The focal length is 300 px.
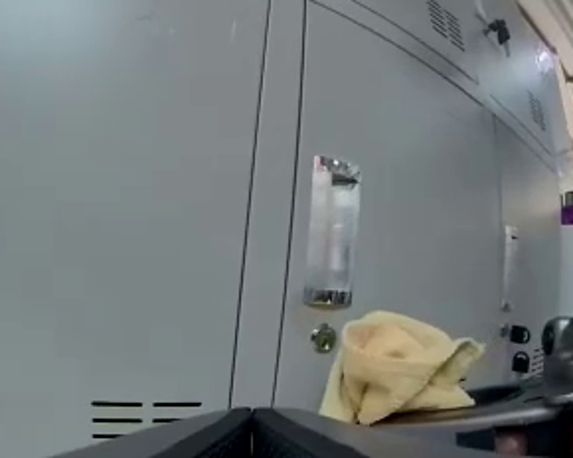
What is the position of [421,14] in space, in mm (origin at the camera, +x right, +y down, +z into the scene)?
(166, -258, 315)

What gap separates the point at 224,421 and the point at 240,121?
0.562 feet

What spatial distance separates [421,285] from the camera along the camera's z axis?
0.258 meters

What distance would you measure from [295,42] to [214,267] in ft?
0.601

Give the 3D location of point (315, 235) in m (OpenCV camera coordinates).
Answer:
(0.020, 0.005, 0.208)

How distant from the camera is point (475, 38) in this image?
1.243 ft

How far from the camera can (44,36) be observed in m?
0.135

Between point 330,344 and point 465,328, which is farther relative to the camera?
point 465,328

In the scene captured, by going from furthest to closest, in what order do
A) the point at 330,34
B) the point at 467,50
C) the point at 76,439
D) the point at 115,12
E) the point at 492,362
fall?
the point at 467,50, the point at 492,362, the point at 330,34, the point at 115,12, the point at 76,439

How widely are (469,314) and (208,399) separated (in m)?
0.280

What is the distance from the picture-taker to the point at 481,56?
14.84 inches

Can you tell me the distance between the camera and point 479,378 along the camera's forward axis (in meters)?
0.305

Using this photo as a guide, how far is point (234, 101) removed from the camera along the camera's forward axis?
190 millimetres

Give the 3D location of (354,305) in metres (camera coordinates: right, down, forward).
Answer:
(0.052, 0.057, 0.220)

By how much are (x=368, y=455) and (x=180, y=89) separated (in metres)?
0.204

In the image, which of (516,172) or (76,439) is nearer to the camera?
(76,439)

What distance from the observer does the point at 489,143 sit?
1.133ft

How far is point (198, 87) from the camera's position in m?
0.179

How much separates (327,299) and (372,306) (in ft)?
0.149

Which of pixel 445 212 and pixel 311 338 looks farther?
pixel 445 212

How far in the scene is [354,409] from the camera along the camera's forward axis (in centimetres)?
14.5

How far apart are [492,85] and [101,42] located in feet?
1.557

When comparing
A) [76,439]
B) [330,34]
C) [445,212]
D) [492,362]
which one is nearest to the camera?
[76,439]
